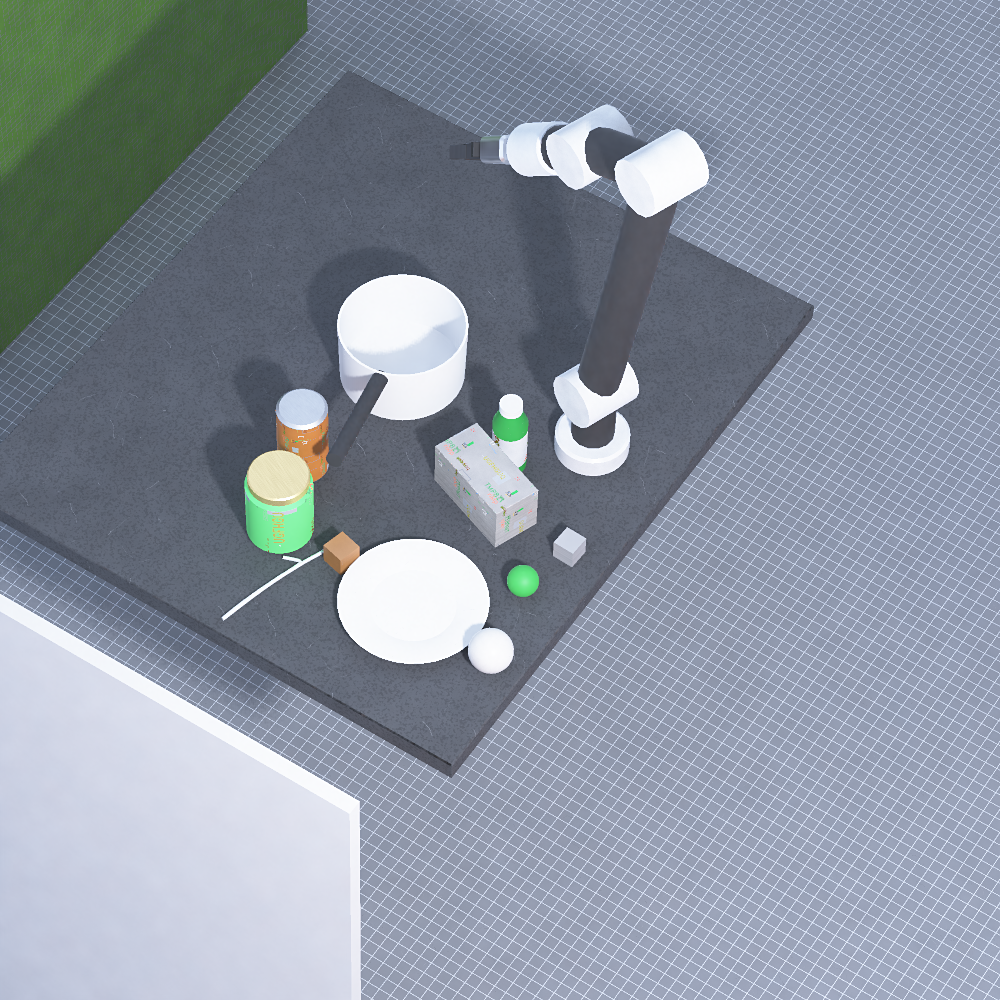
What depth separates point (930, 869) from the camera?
17.961 ft

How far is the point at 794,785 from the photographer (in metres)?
5.554

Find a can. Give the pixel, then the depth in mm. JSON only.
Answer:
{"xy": [304, 428], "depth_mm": 4715}

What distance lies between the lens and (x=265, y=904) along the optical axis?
15.004 feet

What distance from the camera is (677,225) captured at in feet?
20.329

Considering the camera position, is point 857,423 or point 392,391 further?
point 857,423

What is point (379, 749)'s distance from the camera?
5572 millimetres

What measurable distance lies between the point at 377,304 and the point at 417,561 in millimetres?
393

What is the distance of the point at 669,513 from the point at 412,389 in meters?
1.101

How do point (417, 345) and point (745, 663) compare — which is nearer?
point (417, 345)

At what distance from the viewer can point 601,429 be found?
478.3 centimetres

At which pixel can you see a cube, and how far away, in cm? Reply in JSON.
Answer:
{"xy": [341, 552], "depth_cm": 470.9}

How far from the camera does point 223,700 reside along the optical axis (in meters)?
5.616

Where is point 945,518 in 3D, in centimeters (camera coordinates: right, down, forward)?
(69.6, 2.9, 585.4)

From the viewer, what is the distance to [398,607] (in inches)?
184.88

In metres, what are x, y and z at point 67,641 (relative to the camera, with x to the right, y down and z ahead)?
(-0.508, 0.166, 4.403)

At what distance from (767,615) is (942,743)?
340mm

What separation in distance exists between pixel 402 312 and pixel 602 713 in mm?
920

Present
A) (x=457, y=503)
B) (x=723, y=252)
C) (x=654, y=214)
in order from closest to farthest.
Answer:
(x=654, y=214)
(x=457, y=503)
(x=723, y=252)
